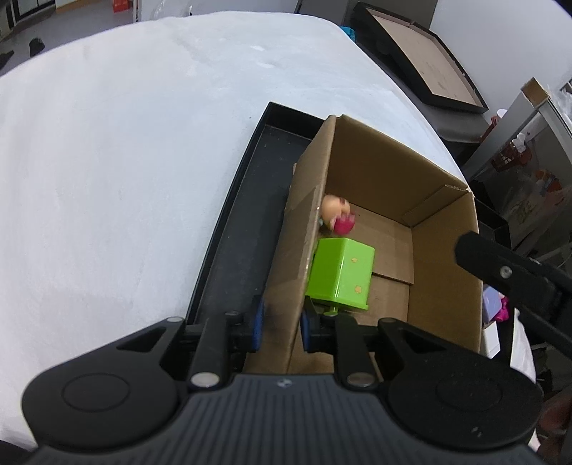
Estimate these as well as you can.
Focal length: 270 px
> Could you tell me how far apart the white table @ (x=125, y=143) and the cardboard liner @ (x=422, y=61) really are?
The cardboard liner @ (x=422, y=61) lies at a distance from the white table @ (x=125, y=143) of about 724mm.
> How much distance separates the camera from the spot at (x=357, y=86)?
The camera's distance to the spot at (x=357, y=86) comes out to 381mm.
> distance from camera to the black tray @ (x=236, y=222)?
The distance between the lens and the black tray @ (x=236, y=222) is 234mm.
